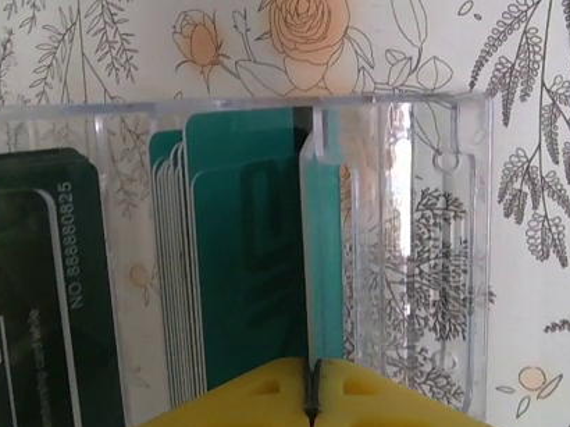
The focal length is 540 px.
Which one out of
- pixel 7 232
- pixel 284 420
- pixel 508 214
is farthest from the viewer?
pixel 508 214

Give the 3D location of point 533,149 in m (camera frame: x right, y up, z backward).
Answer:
(0.067, 0.017, -0.142)

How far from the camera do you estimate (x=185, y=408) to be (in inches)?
2.97

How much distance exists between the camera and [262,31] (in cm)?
16.8

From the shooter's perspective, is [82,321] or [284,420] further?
[82,321]

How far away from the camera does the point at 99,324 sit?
120 millimetres

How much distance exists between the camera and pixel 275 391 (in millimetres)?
81

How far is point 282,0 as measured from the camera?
163 mm

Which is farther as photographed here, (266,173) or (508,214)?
(508,214)

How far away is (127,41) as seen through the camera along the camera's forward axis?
189mm

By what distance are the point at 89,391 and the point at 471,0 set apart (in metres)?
0.135

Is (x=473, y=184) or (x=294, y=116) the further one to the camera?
(x=473, y=184)

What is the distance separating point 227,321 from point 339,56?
3.54 inches

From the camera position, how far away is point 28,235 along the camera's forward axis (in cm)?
10.8

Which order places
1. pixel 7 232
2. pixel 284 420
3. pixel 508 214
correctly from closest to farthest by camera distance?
pixel 284 420 → pixel 7 232 → pixel 508 214

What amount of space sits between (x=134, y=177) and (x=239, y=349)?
11.0cm

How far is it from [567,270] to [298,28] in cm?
10.4

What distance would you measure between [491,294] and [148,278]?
0.402 ft

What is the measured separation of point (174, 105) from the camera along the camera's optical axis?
0.185m

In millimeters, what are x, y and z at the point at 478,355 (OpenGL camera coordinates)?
(58, -42, -160)

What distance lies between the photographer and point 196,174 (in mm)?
98

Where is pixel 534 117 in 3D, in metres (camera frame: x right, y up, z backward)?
(0.066, 0.025, -0.141)
